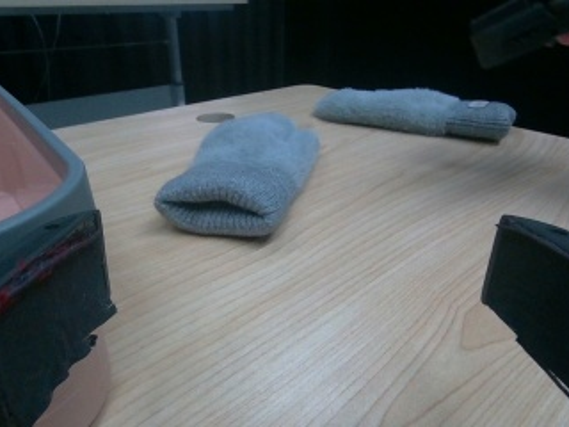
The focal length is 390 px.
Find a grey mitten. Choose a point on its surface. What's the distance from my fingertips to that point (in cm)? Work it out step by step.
Where the fingertips would meet: at (294, 220), depth ≈ 11.2 cm
Grey mitten: at (424, 111), depth ≈ 42.4 cm
Forward = object depth - fingertip depth = 42.4 - 11.2 = 31.2 cm
Right of the fingertips ≈ 17.1 cm
Down from the fingertips ≈ -11.5 cm
Distance = √(forward² + right² + down²) = √(31.2² + 17.1² + (-11.5)²) = 37.4 cm
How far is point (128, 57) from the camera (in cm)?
177.2
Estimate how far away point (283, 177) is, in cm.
26.1
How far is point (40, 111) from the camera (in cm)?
159.6
